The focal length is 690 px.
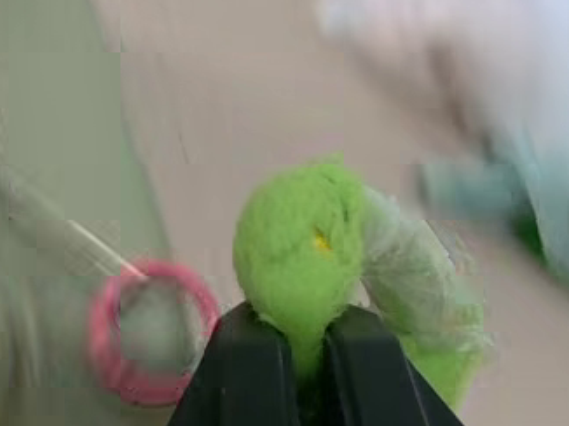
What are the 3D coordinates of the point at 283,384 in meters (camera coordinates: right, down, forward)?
(0.000, 0.018, 0.071)

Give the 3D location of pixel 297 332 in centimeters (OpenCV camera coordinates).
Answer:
(0.2, 1.4, 8.1)

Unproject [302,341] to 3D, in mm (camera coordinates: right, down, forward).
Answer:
(2, 15, 82)

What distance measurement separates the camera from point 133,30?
383mm

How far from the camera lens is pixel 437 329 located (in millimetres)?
111

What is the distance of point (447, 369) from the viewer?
0.379 ft

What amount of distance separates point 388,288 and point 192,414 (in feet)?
0.145

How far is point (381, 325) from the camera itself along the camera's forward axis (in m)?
0.083

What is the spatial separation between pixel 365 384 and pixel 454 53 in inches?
21.25

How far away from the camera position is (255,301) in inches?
3.26

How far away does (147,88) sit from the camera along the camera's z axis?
1.183 ft

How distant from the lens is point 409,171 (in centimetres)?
50.9

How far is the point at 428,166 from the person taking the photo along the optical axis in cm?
52.4

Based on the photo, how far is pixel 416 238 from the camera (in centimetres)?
10.3
